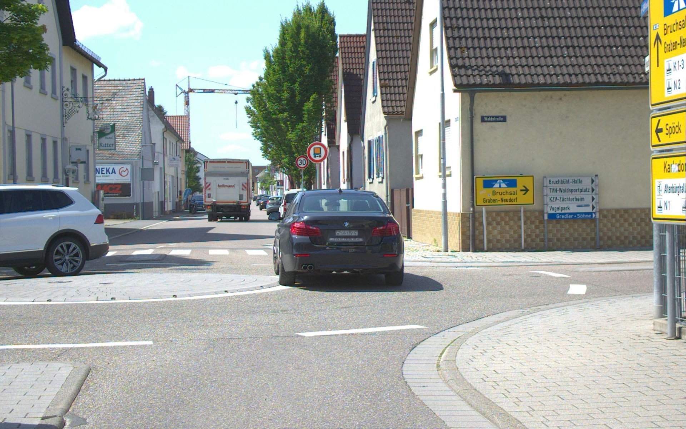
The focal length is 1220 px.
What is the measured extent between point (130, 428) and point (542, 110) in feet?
71.5

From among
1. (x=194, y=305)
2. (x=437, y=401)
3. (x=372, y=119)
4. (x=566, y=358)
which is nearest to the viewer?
(x=437, y=401)

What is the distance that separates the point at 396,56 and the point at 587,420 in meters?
36.2

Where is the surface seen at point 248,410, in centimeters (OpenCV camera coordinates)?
(-64, 138, 848)

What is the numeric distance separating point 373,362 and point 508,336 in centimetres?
210

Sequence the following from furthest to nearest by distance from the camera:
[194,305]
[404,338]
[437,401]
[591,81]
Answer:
[591,81], [194,305], [404,338], [437,401]

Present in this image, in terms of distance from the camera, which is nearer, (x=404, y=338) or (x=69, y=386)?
(x=69, y=386)

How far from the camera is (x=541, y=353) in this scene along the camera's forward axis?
11104 millimetres

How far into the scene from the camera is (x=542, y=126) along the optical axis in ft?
93.3

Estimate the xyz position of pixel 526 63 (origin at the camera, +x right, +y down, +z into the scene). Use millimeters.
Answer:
(4345, -3403, 28599)

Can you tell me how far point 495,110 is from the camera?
28383mm

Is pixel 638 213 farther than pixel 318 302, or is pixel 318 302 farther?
pixel 638 213

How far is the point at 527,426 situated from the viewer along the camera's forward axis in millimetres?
7843

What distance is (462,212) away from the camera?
29.5 m

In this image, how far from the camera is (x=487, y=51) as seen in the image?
94.8 ft

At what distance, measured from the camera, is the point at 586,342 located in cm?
1172

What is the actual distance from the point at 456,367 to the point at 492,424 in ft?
7.66

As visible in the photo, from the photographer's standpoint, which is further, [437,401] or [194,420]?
[437,401]

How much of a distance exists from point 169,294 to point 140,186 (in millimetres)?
63047

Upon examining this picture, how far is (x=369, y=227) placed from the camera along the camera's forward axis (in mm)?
17339

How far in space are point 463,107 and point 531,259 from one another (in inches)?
199

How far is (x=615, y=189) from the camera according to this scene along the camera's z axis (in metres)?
28.6

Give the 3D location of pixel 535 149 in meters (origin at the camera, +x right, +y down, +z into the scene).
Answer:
(4.52, -1.39, 28.44)
